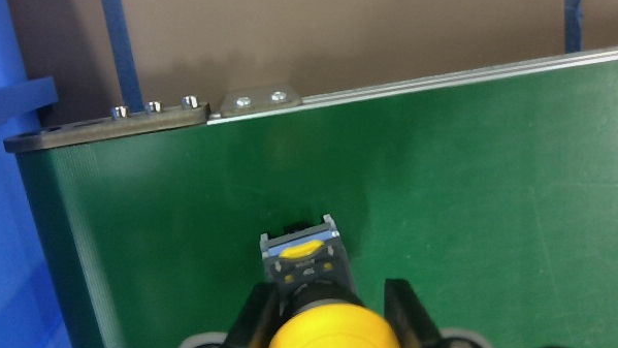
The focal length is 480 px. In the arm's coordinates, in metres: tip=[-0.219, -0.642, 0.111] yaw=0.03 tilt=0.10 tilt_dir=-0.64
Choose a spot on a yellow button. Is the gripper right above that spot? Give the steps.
Yellow button: at (334, 342)
Where the gripper would land: (312, 255)
Gap right in the picture ≈ -0.003 m
Gap up in the picture ≈ 0.011 m (measured parallel to the ground, though from here the point appears below the landing spot)
Picture right, in the arm's axes = (cos(yaw), sin(yaw)) = (cos(0.03), sin(0.03)) = (1.000, 0.030)
Picture up, in the arm's axes = (-sin(yaw), cos(yaw)) = (-0.030, 1.000)
Move = gap right × picture right + gap up × picture up = -0.003 × (1.000, 0.030) + 0.011 × (-0.030, 1.000) = (-0.003, 0.011) m
Target = tip + move = (-0.219, -0.642) + (-0.003, 0.011) = (-0.222, -0.631) m
Length of the move = √((-0.003)² + 0.011²) = 0.011 m
Lined up (within 0.02 m)? 0.011 < 0.02, so yes
